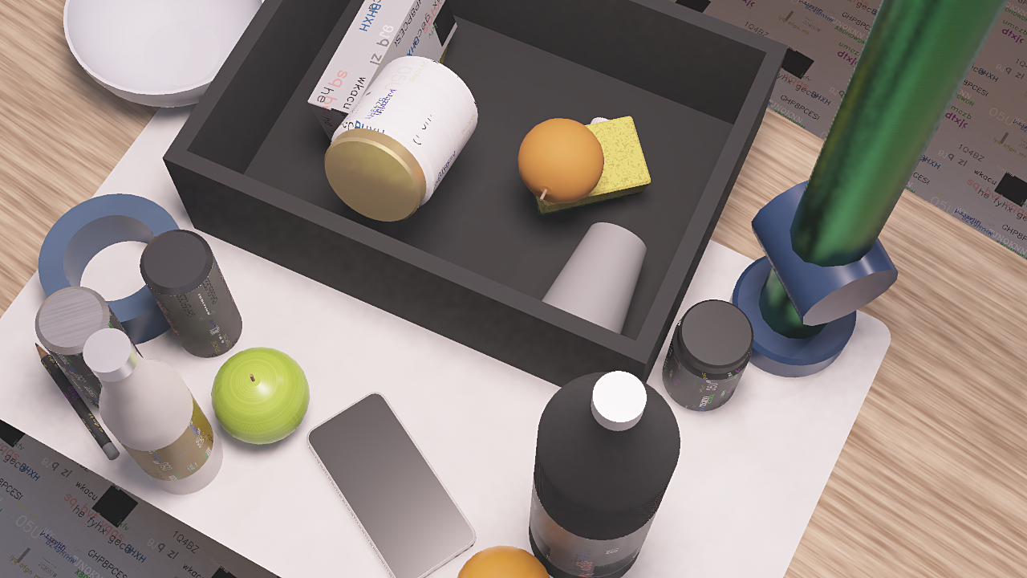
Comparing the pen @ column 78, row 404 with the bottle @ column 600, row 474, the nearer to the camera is the bottle.
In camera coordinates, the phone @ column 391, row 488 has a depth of 103.9 centimeters.
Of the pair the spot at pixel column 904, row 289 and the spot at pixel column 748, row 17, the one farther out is the spot at pixel column 748, row 17.
